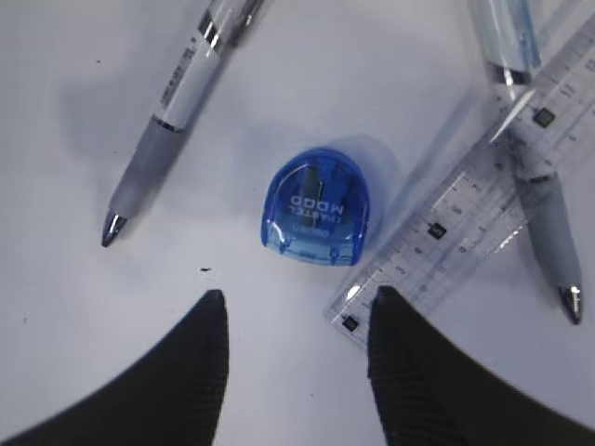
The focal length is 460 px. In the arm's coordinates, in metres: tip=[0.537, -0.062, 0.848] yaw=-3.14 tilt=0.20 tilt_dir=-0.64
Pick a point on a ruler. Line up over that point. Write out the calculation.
Ruler: at (471, 216)
Where the gripper would land: (309, 247)
Gap right in the picture ~ 0.056 m
Gap up in the picture ~ 0.008 m
Picture right, in the arm's axes = (cos(yaw), sin(yaw)) = (cos(-3.14), sin(-3.14)) = (-1.000, -0.002)
Picture up, in the arm's axes = (-sin(yaw), cos(yaw)) = (0.002, -1.000)
Move = gap right * picture right + gap up * picture up = 0.056 * (-1.000, -0.002) + 0.008 * (0.002, -1.000) = (-0.056, -0.008) m
Target = tip + move = (0.537, -0.062) + (-0.056, -0.008) = (0.481, -0.070) m
Distance to move = sqrt((-0.056)**2 + (-0.008)**2) = 0.057 m
Lined up already (within 0.02 m)? 0.057 >= 0.02, so no
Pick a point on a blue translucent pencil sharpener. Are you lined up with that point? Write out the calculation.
Blue translucent pencil sharpener: at (317, 204)
Where the gripper would land: (309, 247)
Gap right in the picture ~ 0.003 m
Gap up in the picture ~ 0.015 m
Picture right, in the arm's axes = (cos(yaw), sin(yaw)) = (cos(-3.14), sin(-3.14)) = (-1.000, -0.002)
Picture up, in the arm's axes = (-sin(yaw), cos(yaw)) = (0.002, -1.000)
Move = gap right * picture right + gap up * picture up = 0.003 * (-1.000, -0.002) + 0.015 * (0.002, -1.000) = (-0.003, -0.015) m
Target = tip + move = (0.537, -0.062) + (-0.003, -0.015) = (0.534, -0.077) m
Distance to move = sqrt((-0.003)**2 + (-0.015)**2) = 0.015 m
Lined up (within 0.02 m)? 0.015 < 0.02, so yes
